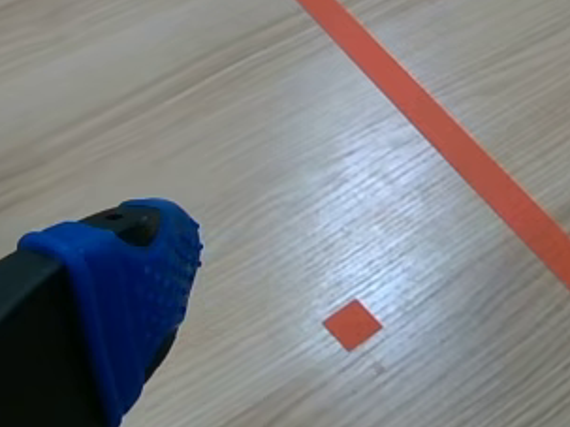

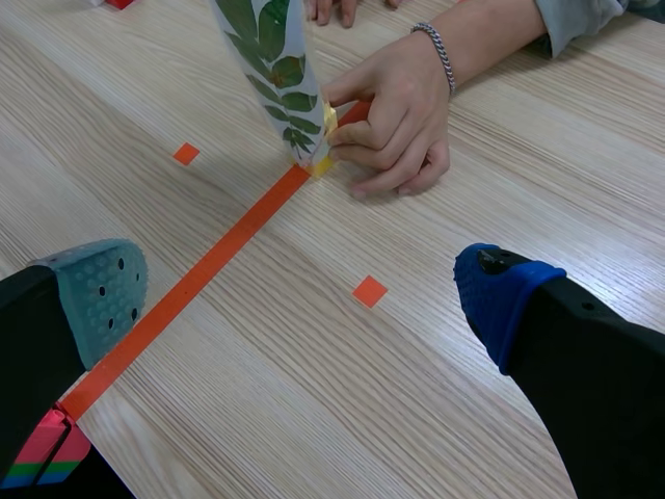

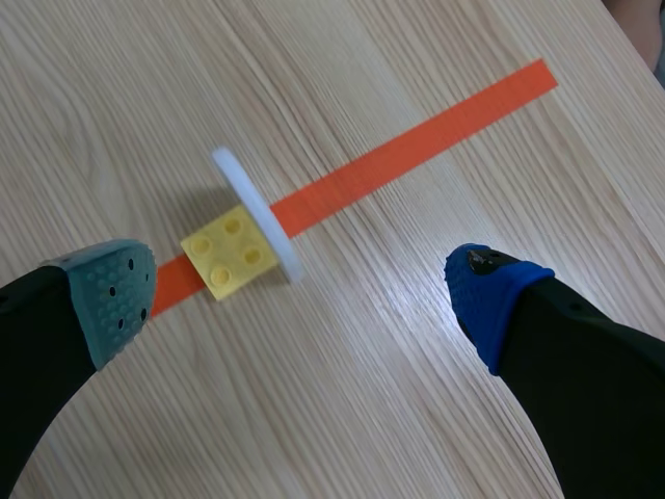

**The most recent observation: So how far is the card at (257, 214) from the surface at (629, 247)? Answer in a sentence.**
The surface at (629, 247) lies at a distance from the card at (257, 214) of about 8.7 inches.

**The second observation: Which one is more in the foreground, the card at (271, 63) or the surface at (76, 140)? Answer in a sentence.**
When the card at (271, 63) and the surface at (76, 140) are compared by distance to the camera, the closer is the card at (271, 63).

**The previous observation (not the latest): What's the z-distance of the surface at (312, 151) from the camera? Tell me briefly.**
The surface at (312, 151) is at a depth of 12.9 inches.

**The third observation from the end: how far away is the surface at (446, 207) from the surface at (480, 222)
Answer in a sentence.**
The distance separating the surface at (480, 222) and the surface at (446, 207) is roughly 0.7 inches.

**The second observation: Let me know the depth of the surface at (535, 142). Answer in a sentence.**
The distance between the camera and the surface at (535, 142) comes out to 14.2 inches.

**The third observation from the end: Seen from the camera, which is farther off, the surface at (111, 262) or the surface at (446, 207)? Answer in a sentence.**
Checking the surface at (111, 262) against the surface at (446, 207), the farther from the camera turns out to be the surface at (446, 207).

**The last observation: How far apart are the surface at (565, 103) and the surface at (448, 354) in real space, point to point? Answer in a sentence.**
The distance separating the surface at (565, 103) and the surface at (448, 354) is roughly 6.6 inches.

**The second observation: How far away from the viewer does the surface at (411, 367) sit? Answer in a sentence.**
In camera coordinates, the surface at (411, 367) has a depth of 11.5 inches.

